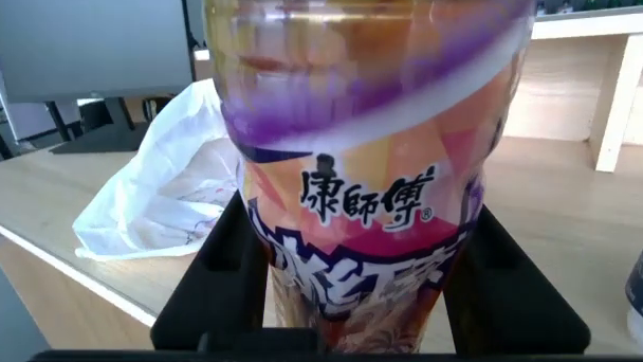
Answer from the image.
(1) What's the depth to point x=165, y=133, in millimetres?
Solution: 517mm from the camera.
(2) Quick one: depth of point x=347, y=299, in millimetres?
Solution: The camera is 84mm from point x=347, y=299.
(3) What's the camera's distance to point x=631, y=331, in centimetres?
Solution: Somewhere near 23.4cm.
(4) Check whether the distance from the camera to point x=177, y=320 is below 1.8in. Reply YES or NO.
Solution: NO
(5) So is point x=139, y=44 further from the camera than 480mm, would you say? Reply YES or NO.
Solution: YES
